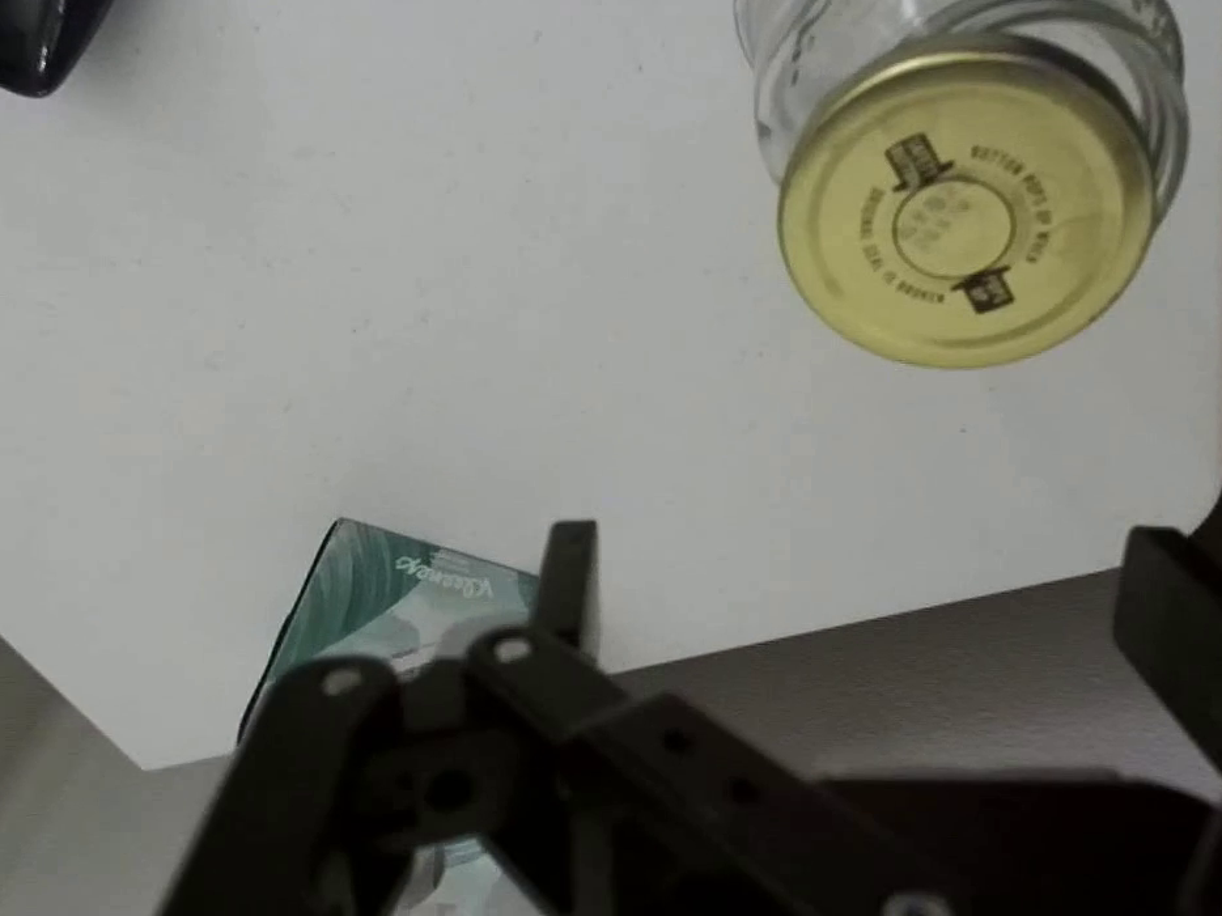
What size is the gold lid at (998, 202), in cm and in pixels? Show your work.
Actual size ≈ 6.7 cm
Edge pixels: (781, 202), (1153, 202)
Size in the image = 1153 - 781 = 372 px
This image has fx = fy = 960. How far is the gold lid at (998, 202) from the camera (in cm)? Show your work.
Distance = focal length × actual size / size in the image = 960 × 6.7 / 372 = 17.3 cm
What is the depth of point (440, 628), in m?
0.422
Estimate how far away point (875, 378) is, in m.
0.409
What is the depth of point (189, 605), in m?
0.488
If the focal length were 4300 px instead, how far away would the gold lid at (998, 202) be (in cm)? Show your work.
Distance = focal length × actual size / size in the image = 4300 × 6.7 / 372 = 77.4 cm
